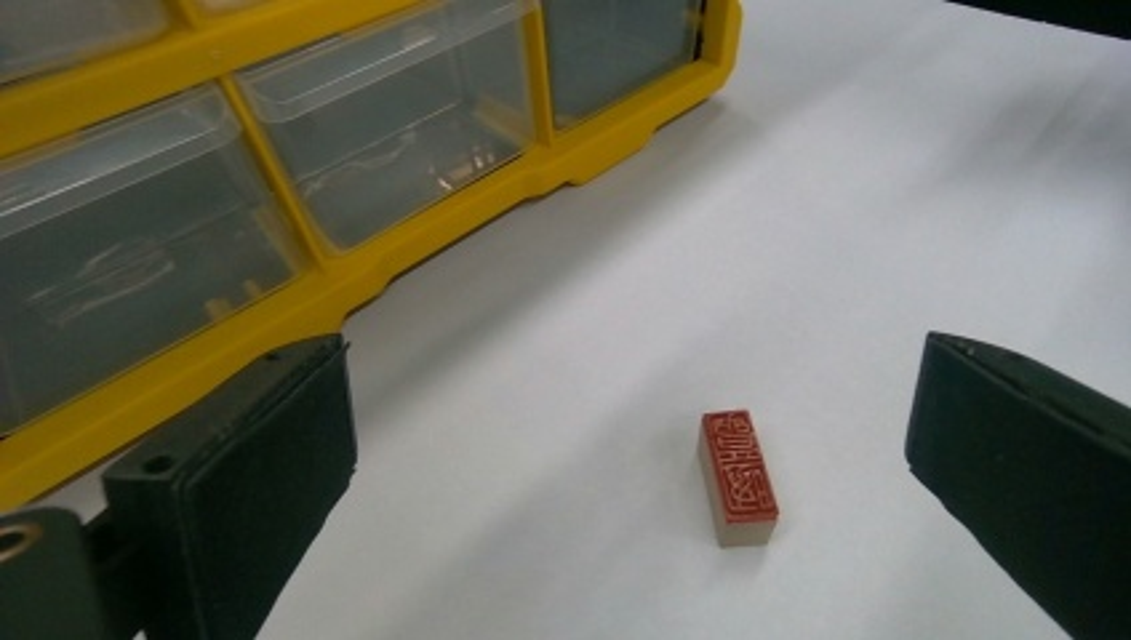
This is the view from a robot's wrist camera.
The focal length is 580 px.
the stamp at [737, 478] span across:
0.017 metres
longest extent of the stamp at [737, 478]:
0.041 metres
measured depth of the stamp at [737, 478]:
0.170 metres
